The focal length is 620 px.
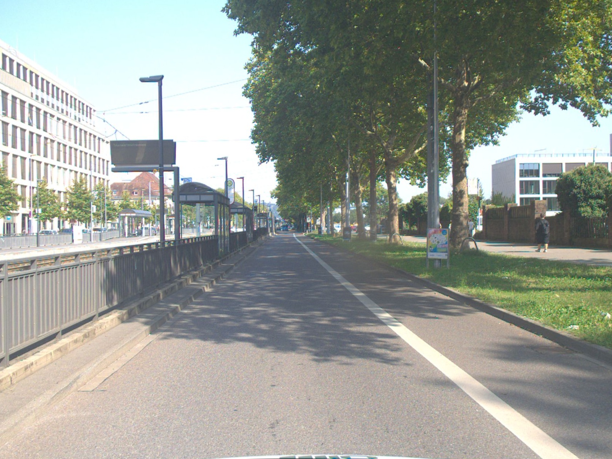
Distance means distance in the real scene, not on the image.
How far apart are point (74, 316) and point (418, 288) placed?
28.1 ft

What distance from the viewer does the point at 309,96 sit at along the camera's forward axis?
116 feet

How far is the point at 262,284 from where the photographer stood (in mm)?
16477

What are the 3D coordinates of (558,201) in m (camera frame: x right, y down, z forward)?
(13.90, -1.50, 34.26)

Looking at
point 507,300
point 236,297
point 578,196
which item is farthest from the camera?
point 578,196

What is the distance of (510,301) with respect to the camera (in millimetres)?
10832

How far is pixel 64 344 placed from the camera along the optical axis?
270 inches

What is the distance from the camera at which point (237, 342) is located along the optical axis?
825 centimetres

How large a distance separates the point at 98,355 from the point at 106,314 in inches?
86.9

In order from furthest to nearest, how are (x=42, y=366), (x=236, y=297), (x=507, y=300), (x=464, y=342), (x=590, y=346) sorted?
(x=236, y=297), (x=507, y=300), (x=464, y=342), (x=590, y=346), (x=42, y=366)

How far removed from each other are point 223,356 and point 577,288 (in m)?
8.15

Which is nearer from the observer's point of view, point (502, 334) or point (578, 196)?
point (502, 334)

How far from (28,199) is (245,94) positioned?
48.6 m

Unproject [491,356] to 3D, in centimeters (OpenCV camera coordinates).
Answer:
(211, 138, 710)

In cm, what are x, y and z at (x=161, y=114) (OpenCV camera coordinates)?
(-339, -256, 1443)

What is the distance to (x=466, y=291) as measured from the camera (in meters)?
12.7

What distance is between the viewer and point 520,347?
25.1 ft

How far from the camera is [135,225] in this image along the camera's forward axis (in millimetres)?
72492

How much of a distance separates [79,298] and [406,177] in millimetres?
62219

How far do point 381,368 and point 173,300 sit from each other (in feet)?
21.1

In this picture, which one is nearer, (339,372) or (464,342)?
(339,372)

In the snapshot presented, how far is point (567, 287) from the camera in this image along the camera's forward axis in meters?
12.6
